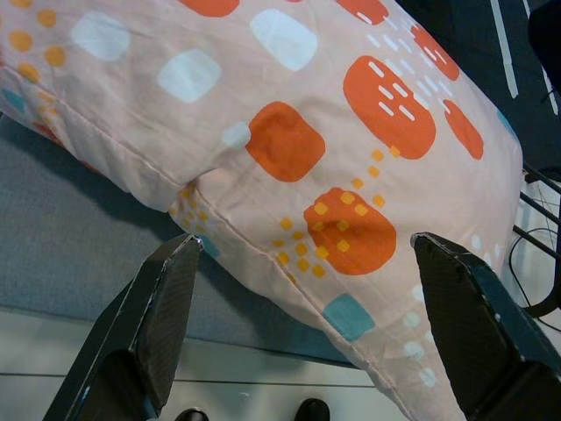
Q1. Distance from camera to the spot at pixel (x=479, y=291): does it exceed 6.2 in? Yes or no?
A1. no

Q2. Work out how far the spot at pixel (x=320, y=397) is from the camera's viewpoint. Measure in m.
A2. Approximately 0.777 m.

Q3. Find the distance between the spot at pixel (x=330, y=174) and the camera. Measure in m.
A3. Roughly 0.282 m.

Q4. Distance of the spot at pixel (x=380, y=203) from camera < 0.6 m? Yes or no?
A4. yes

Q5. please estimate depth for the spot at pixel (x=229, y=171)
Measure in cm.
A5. It's about 27.9 cm away.

